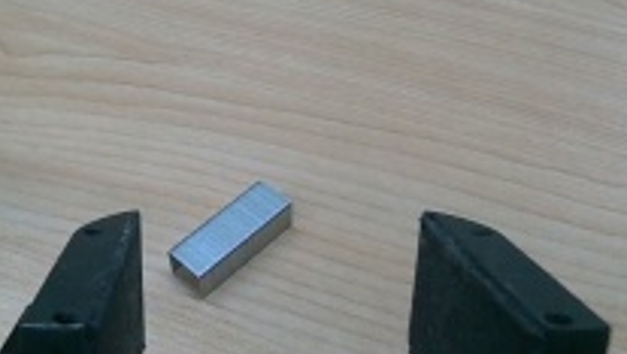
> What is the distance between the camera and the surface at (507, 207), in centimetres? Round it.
20 cm
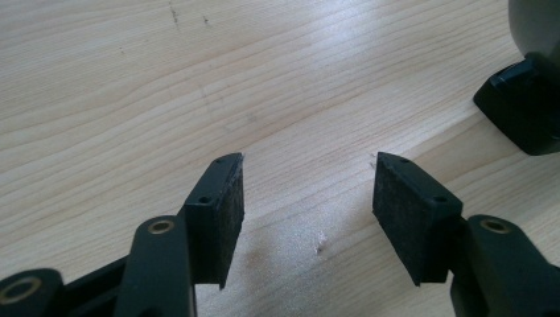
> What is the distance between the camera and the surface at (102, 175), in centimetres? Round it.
15 cm
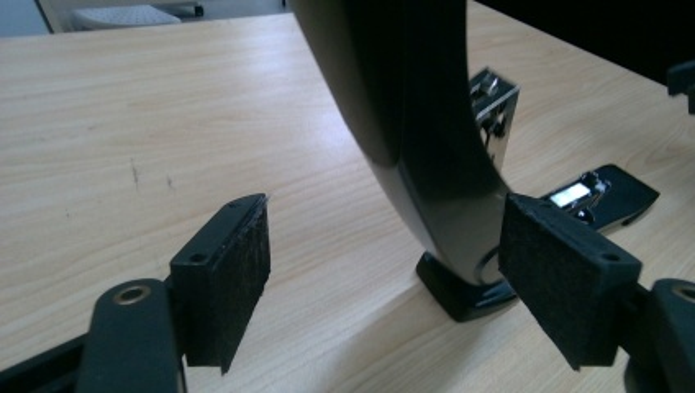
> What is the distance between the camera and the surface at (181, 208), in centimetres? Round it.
24 cm
